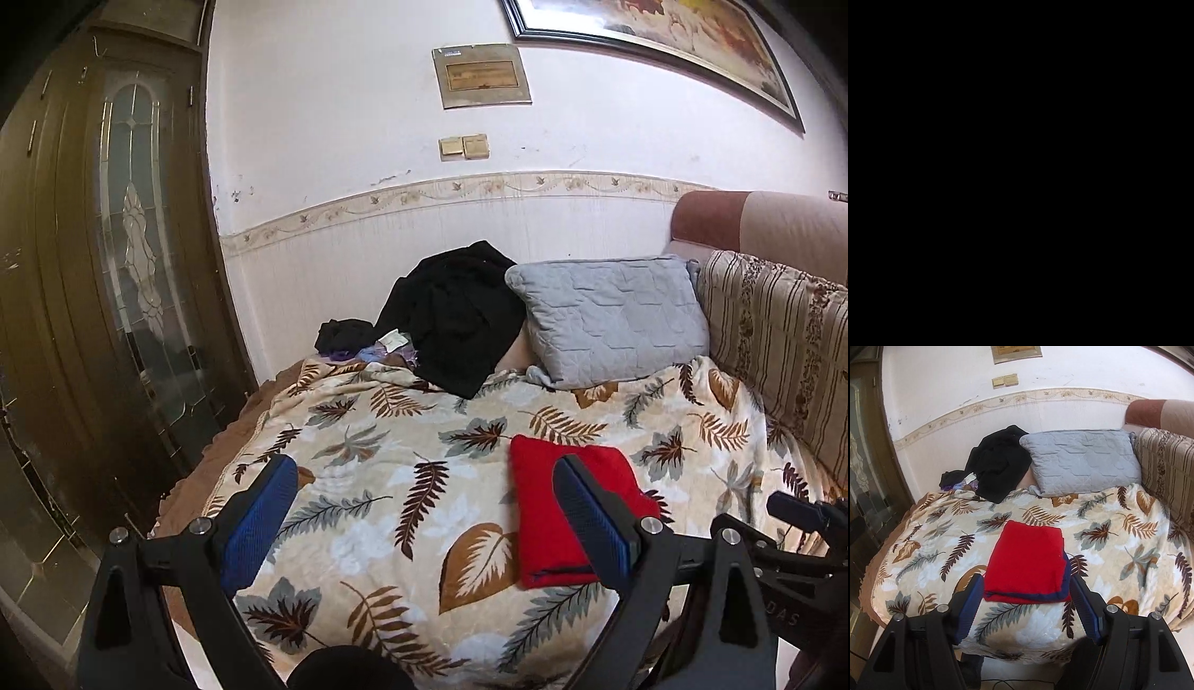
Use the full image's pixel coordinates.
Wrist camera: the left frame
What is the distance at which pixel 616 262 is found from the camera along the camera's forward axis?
77.1 centimetres

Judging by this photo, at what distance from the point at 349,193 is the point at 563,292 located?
32.70 inches

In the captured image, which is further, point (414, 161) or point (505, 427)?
point (414, 161)

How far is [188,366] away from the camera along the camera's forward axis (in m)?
0.972

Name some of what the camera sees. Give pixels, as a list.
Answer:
- red garment (551, 510)

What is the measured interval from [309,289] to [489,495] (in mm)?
1072

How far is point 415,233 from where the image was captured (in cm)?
109.6

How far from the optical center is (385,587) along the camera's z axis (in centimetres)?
34.5

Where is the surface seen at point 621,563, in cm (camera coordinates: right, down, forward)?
(5.0, 5.0, 5.9)

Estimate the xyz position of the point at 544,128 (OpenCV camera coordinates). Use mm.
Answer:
(433, -841, 871)

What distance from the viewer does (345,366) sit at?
962 millimetres

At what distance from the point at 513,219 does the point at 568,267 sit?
0.353 metres

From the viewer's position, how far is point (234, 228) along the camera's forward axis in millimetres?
1160

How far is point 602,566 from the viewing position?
2.63 inches

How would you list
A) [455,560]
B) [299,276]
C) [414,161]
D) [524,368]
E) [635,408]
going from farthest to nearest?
[299,276] → [414,161] → [524,368] → [635,408] → [455,560]

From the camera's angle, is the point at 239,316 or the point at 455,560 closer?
the point at 455,560

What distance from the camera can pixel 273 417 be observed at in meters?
0.770

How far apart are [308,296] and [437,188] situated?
0.660 m
